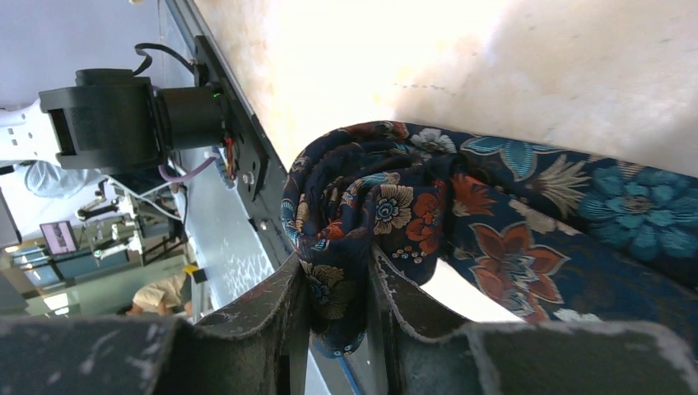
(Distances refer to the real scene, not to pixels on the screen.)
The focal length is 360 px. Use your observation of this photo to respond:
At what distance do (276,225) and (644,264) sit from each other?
285 millimetres

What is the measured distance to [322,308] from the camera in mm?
118

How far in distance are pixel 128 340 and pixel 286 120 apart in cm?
26.7

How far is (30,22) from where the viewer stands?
49.5 cm

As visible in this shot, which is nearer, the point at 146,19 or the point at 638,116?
the point at 638,116

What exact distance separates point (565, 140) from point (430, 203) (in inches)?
1.98

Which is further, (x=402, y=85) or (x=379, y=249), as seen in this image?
(x=402, y=85)

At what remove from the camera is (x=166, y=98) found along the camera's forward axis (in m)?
0.335

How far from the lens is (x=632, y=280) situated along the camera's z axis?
0.103 metres

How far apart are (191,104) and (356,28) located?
0.220 metres

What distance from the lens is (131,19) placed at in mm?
550

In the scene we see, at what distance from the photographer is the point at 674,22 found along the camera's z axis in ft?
0.291

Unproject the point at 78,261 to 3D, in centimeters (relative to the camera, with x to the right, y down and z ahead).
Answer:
(-252.7, 57.3, 328.2)

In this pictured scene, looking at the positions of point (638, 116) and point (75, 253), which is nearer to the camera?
point (638, 116)

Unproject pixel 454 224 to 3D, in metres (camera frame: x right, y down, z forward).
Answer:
(0.045, 0.010, 0.152)

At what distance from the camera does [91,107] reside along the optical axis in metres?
0.286

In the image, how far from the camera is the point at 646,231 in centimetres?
10.3
